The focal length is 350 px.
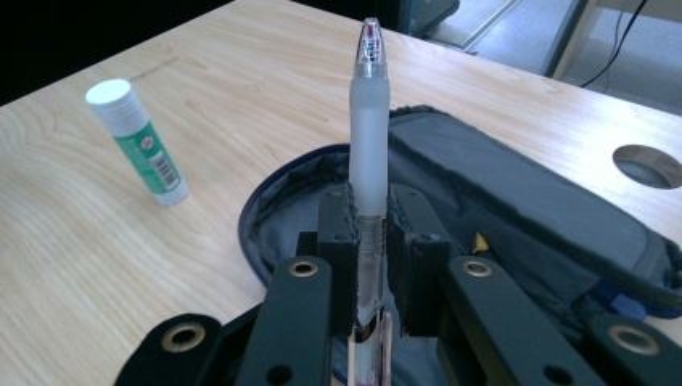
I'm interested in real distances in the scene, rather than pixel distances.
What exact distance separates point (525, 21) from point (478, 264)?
219.1 centimetres

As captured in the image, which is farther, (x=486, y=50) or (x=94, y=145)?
(x=486, y=50)

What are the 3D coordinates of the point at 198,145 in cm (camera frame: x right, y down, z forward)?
(-12.8, -4.3, 31.6)

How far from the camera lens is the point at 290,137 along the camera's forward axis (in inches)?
12.51

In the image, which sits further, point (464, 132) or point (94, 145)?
point (94, 145)

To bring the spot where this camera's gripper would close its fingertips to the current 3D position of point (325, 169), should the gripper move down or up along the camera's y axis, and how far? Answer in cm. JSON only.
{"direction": "up", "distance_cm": 2.3}

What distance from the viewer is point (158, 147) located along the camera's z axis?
23.8 cm

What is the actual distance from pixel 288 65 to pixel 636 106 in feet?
1.152

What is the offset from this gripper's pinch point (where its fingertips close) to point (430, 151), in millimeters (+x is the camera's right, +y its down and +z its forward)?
(51, -33, 119)

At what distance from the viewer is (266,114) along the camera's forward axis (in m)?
0.341

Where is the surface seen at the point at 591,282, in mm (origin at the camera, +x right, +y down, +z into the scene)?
(127, 45, 175)

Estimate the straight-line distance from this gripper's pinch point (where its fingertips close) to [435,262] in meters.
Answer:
0.040

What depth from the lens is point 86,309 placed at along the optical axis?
8.65 inches

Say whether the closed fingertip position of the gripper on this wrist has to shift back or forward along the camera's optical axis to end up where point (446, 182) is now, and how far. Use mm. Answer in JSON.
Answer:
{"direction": "forward", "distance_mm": 108}

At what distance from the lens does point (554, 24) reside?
1793 millimetres

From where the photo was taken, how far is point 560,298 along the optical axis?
18.9 centimetres

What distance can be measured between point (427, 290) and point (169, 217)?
9.41 inches

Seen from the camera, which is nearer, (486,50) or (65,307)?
(65,307)

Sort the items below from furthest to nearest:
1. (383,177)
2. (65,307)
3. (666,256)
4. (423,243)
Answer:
(65,307), (666,256), (383,177), (423,243)

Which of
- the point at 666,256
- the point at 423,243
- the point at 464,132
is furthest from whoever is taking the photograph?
the point at 464,132

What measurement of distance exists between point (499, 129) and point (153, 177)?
0.287 m

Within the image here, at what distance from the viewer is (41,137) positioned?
1.096ft

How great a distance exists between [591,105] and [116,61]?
0.526 meters

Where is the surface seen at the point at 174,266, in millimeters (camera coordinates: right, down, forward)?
(-113, 50, 237)

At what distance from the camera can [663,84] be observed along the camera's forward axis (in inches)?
53.48

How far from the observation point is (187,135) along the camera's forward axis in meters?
0.325

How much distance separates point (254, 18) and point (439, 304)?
1.679ft
